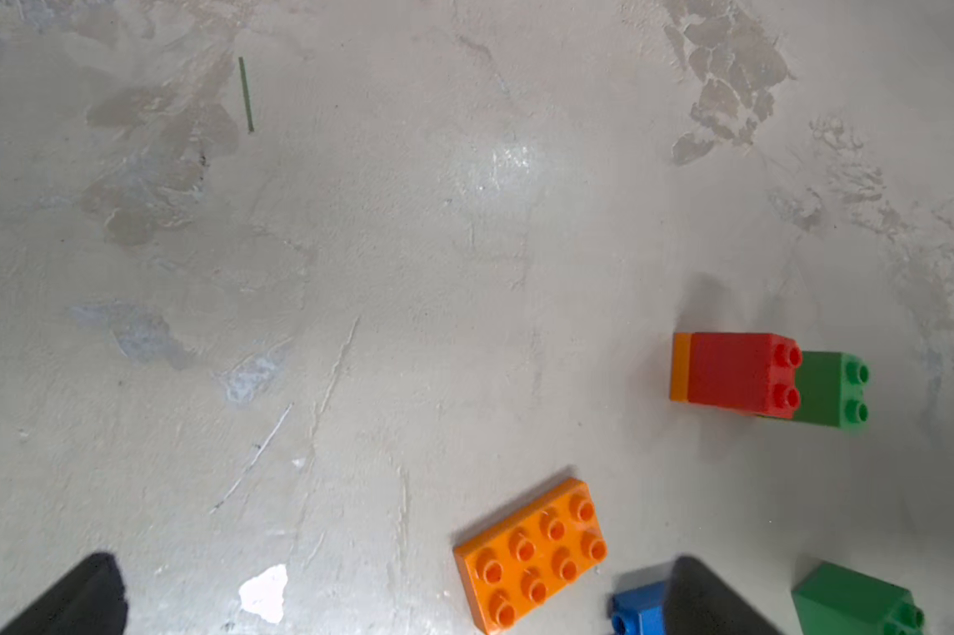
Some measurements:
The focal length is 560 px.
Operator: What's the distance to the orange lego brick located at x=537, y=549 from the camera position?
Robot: The orange lego brick located at x=537, y=549 sits 21.9 centimeters from the camera.
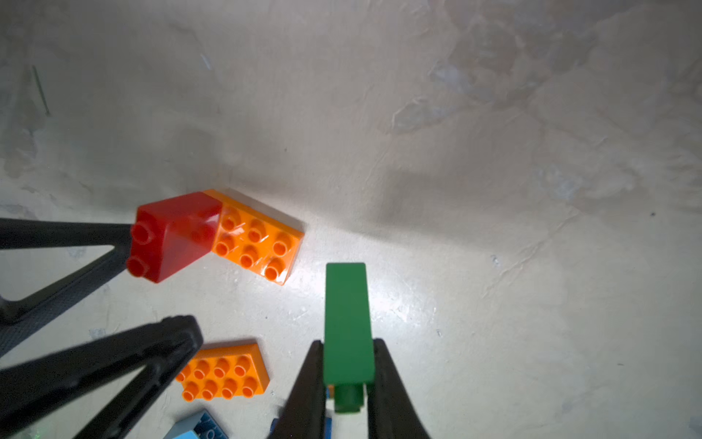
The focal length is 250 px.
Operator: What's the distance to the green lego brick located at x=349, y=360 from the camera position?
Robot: The green lego brick located at x=349, y=360 sits 7.9 centimeters from the camera.
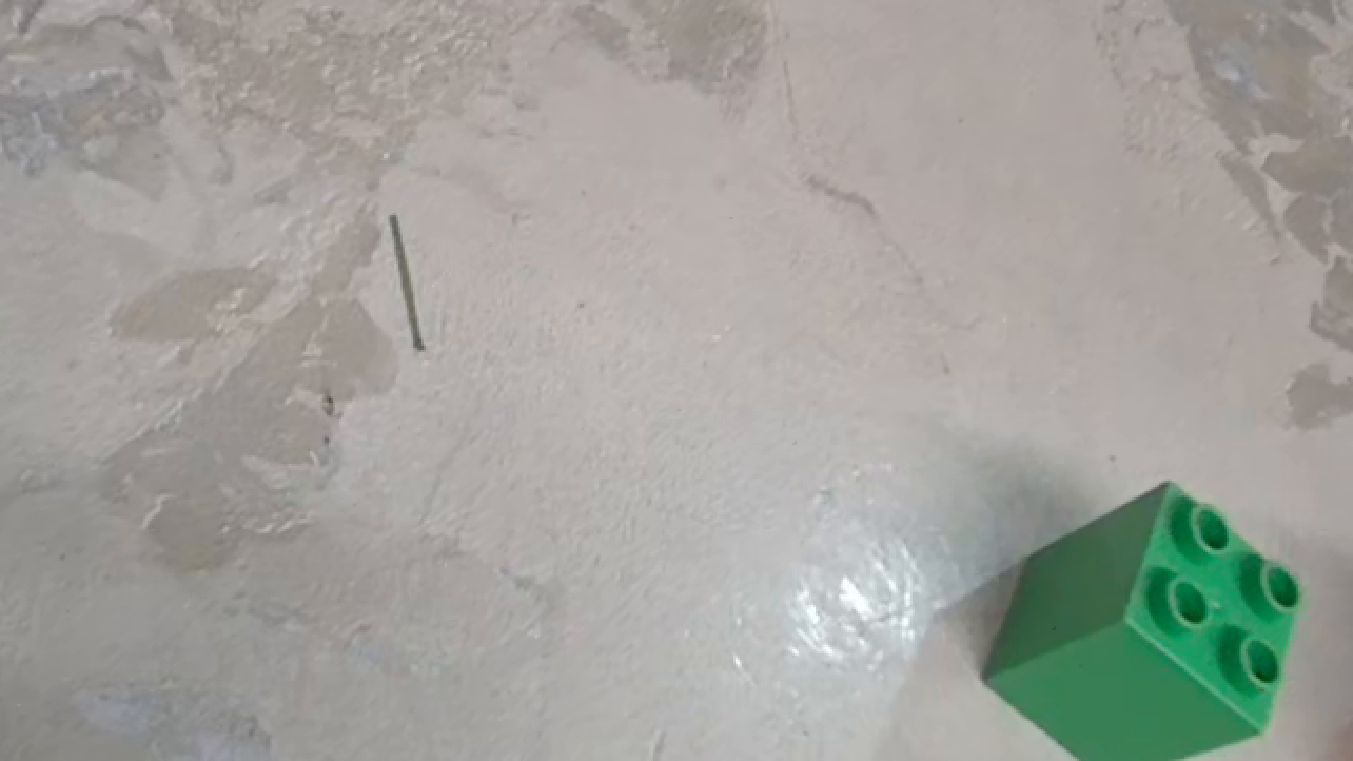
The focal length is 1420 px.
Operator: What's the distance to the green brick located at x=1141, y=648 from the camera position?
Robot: The green brick located at x=1141, y=648 sits 24.2 centimeters from the camera.
